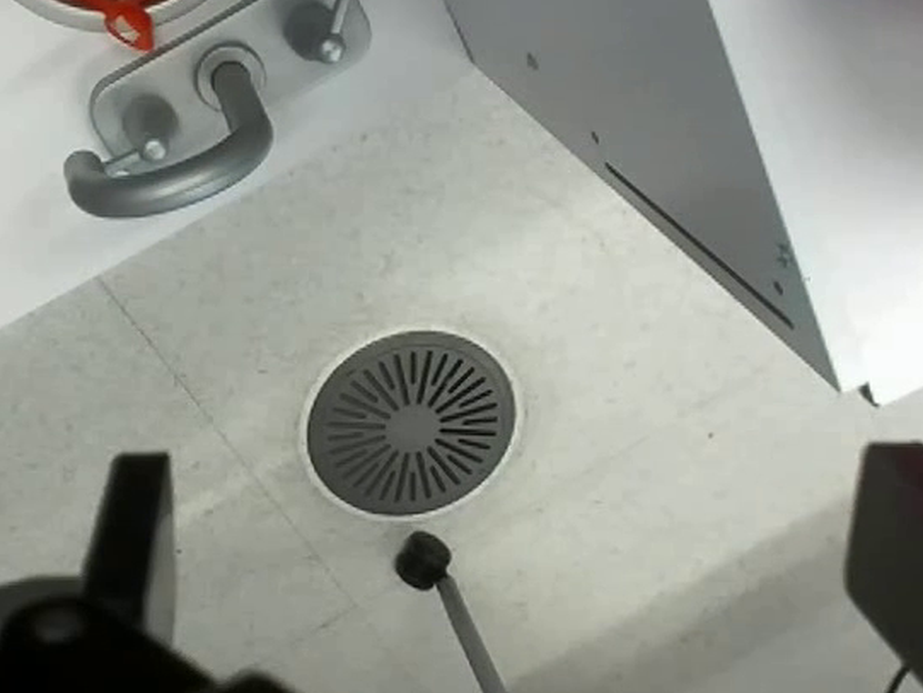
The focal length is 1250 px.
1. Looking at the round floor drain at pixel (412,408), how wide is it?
About 22 centimetres, judging by the image.
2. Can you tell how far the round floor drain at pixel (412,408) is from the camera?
Estimated at 128 centimetres.
